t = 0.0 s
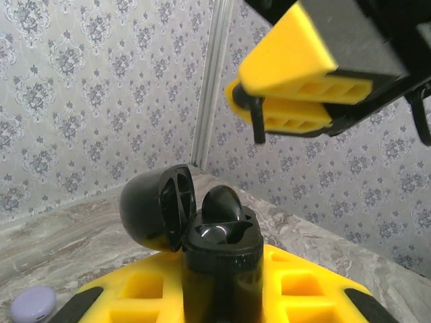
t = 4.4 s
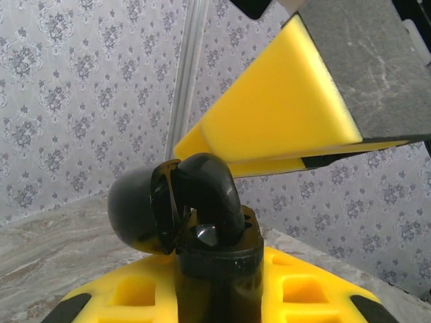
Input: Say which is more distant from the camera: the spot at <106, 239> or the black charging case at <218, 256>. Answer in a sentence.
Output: As for the spot at <106, 239> and the black charging case at <218, 256>, the farther away is the spot at <106, 239>.
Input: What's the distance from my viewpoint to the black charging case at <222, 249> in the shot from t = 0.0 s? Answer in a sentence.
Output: In camera coordinates, the black charging case at <222, 249> in the shot from t = 0.0 s has a depth of 6 cm.
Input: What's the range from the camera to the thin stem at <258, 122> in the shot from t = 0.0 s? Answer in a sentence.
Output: The range from the camera to the thin stem at <258, 122> in the shot from t = 0.0 s is 13 cm.
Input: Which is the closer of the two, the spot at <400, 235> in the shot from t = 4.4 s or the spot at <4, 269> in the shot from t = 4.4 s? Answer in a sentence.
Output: Comparing how far the spot at <400, 235> in the shot from t = 4.4 s and the spot at <4, 269> in the shot from t = 4.4 s are from the camera, the nearer is the spot at <4, 269> in the shot from t = 4.4 s.
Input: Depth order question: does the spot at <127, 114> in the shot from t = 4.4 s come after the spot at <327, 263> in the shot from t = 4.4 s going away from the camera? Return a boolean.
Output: True
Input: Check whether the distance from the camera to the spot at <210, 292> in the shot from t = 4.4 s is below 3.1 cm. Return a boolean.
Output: False
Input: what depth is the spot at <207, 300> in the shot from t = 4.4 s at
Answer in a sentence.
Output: The distance from the camera to the spot at <207, 300> in the shot from t = 4.4 s is 6 cm.
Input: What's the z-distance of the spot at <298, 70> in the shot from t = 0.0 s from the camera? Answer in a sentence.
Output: The camera is separated from the spot at <298, 70> in the shot from t = 0.0 s by 11 cm.
